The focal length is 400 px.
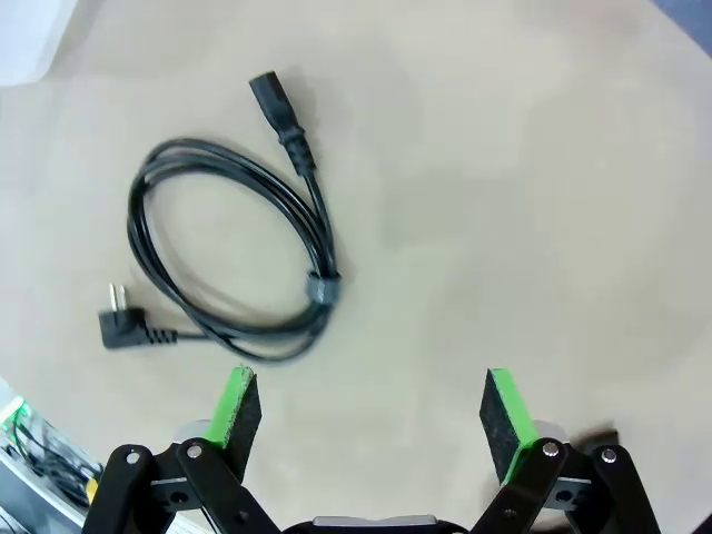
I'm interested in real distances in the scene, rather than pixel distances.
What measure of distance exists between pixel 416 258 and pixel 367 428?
0.429 ft

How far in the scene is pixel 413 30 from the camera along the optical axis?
0.203 metres

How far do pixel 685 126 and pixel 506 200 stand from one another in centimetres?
14.7

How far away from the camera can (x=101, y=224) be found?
0.262 m

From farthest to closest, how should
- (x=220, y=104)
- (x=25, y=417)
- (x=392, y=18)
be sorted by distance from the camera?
(x=25, y=417), (x=220, y=104), (x=392, y=18)

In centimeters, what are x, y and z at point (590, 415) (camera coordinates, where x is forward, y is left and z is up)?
(25.8, -17.5, -10.5)

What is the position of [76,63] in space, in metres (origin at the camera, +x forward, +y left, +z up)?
(0.228, 0.221, 0.167)

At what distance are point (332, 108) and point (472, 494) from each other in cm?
30.5

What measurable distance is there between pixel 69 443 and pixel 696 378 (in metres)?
0.898

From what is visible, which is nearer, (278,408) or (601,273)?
(601,273)

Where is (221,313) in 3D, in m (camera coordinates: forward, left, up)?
(0.268, 0.094, -0.025)

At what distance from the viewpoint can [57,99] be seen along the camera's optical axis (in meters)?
0.238

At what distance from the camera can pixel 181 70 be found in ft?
0.734

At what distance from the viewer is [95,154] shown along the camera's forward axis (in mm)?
247

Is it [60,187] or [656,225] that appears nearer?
[656,225]

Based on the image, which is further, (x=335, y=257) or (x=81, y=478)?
(x=81, y=478)

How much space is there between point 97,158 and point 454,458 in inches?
13.85

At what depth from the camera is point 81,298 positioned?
283mm

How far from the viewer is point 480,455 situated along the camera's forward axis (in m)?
0.278

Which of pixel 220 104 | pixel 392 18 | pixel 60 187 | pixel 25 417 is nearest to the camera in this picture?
pixel 392 18

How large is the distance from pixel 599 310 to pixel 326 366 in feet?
0.619

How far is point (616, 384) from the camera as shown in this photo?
249 millimetres

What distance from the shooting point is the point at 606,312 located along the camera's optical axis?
23.5 centimetres
